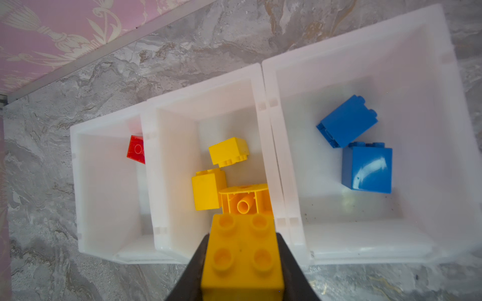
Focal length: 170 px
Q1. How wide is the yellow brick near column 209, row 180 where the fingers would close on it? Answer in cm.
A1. 3.9 centimetres

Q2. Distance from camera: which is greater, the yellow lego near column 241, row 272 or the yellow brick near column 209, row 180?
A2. The yellow brick

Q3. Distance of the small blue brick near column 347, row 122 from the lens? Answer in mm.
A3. 160 millimetres

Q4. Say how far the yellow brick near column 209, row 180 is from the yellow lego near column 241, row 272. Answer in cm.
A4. 14.1 centimetres

